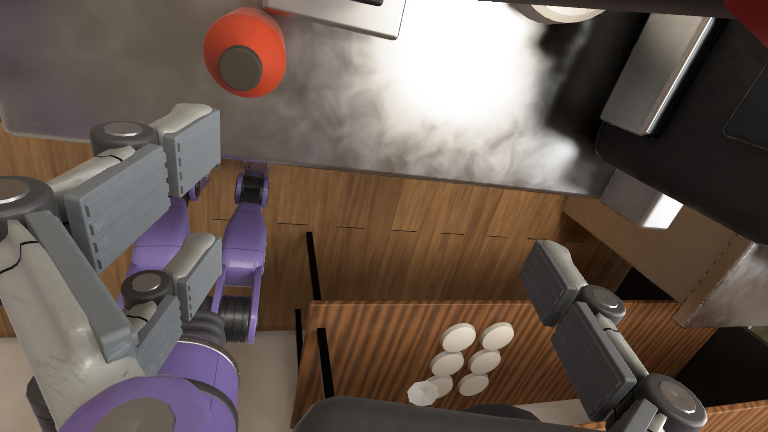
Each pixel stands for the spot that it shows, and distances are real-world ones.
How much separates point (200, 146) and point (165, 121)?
12 mm

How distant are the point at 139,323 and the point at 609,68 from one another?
0.801 m

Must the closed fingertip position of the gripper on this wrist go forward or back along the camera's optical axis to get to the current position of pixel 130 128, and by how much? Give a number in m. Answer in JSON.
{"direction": "back", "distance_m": 0.055}

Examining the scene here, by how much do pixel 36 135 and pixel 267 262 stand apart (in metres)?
1.352

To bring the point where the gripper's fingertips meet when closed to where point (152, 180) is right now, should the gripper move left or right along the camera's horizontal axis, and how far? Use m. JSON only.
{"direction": "left", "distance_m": 0.057}

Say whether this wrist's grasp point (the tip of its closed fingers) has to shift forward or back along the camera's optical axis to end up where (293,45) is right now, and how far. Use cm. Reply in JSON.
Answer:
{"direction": "forward", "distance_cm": 38.4}

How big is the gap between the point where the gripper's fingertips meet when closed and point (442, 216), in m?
1.808

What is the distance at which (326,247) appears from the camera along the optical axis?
6.115ft

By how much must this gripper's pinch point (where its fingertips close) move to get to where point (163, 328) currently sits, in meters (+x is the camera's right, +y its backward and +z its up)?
(-0.068, 0.036, -0.030)

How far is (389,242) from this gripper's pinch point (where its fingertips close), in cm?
179.2

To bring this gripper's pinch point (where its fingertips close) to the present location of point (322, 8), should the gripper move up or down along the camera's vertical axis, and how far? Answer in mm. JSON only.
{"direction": "up", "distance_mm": 267}

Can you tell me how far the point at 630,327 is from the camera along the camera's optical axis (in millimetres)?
1763

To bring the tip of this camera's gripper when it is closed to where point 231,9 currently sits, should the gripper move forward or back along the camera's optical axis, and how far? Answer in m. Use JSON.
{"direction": "forward", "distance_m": 0.345}

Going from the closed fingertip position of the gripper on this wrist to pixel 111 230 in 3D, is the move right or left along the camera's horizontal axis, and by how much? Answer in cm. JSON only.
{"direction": "left", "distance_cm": 5.9}

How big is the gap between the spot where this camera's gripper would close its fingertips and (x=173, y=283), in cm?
7.8

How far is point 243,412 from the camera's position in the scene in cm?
164.2

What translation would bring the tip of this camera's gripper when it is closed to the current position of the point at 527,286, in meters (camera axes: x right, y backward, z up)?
(0.061, 0.000, -0.023)

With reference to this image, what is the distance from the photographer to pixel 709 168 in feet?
1.721

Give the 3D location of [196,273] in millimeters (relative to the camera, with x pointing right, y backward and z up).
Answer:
(-69, -137, -21)

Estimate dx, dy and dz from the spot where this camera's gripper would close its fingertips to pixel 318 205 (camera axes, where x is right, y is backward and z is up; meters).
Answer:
(-0.303, -1.578, 0.055)
